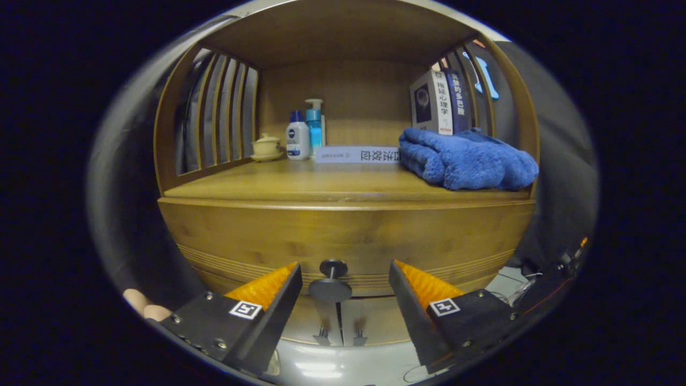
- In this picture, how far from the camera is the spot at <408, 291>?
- The spot at <408, 291> sits 9.0 centimetres from the camera.
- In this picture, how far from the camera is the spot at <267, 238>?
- The spot at <267, 238> sits 14.6 centimetres from the camera.
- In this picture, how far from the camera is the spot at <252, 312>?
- The spot at <252, 312> sits 5.7 centimetres from the camera.
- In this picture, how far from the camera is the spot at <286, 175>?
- The spot at <286, 175> sits 22.1 centimetres from the camera.
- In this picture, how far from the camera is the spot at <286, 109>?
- The spot at <286, 109> sits 42.6 centimetres from the camera.
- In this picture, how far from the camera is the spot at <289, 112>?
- The spot at <289, 112> sits 43.1 centimetres from the camera.
